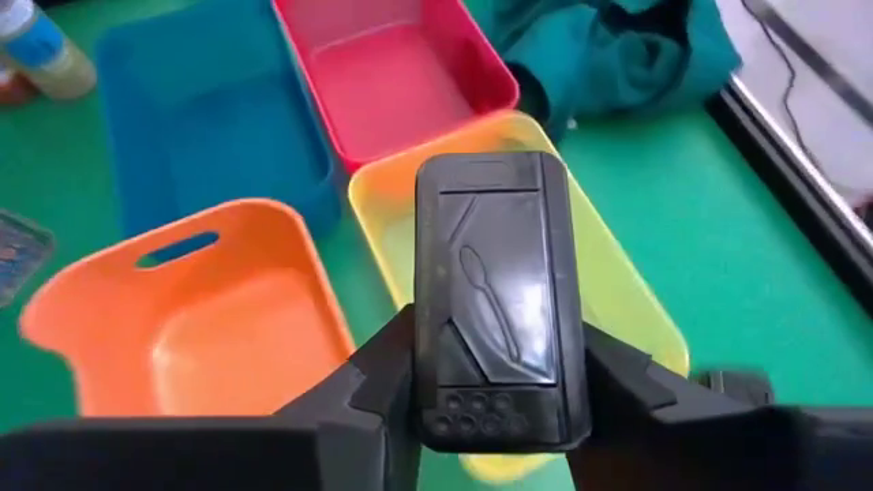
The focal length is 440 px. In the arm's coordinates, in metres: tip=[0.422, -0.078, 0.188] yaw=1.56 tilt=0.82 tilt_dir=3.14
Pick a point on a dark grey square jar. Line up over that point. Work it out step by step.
Dark grey square jar: at (498, 292)
Where the gripper would land: (485, 322)
Error right in the image: about -0.001 m
Error up in the image: about -0.003 m
Image right, in the arm's axes = (cos(yaw), sin(yaw)) = (cos(1.56), sin(1.56)) = (0.011, 1.000)
Image up, in the arm's axes = (-sin(yaw), cos(yaw)) = (-1.000, 0.011)
Move = error right * image right + error up * image up = -0.001 * (0.011, 1.000) + (-0.003) * (-1.000, 0.011) = (0.003, -0.001) m
Target = tip + move = (0.422, -0.078) + (0.003, -0.001) = (0.425, -0.079) m
Length of the move = sqrt(0.003^2 + (-0.001)^2) = 0.003 m
Lined up before the move (within 0.02 m)? 0.003 < 0.02, so yes
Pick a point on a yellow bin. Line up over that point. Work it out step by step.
Yellow bin: at (628, 307)
Where the gripper would land: (485, 322)
Error right in the image: about 0.096 m
Error up in the image: about 0.052 m
Image right, in the arm's axes = (cos(yaw), sin(yaw)) = (cos(1.56), sin(1.56)) = (0.011, 1.000)
Image up, in the arm's axes = (-sin(yaw), cos(yaw)) = (-1.000, 0.011)
Move = error right * image right + error up * image up = 0.096 * (0.011, 1.000) + 0.052 * (-1.000, 0.011) = (-0.051, 0.097) m
Target = tip + move = (0.422, -0.078) + (-0.051, 0.097) = (0.371, 0.019) m
Length of the move = sqrt((-0.051)^2 + 0.097^2) = 0.110 m
Lined up before the move (within 0.02 m)? 0.110 >= 0.02, so no
